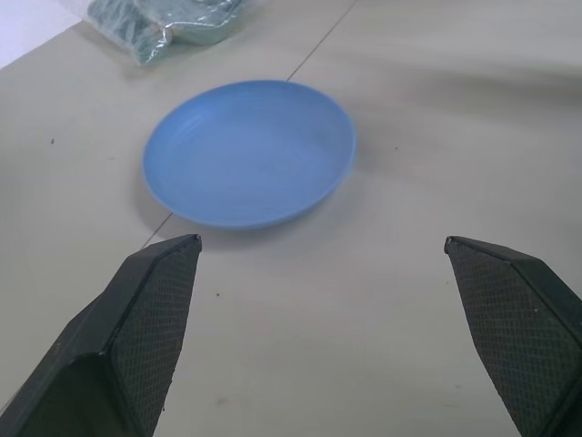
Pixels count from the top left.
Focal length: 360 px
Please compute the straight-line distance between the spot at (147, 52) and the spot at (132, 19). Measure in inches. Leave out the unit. 2.4
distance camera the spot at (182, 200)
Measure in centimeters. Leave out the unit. 30.3
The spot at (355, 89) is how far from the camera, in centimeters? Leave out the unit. 39.3
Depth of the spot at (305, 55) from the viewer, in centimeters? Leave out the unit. 45.0
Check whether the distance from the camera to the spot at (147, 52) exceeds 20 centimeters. Yes.
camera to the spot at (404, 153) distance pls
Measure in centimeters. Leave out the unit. 32.5
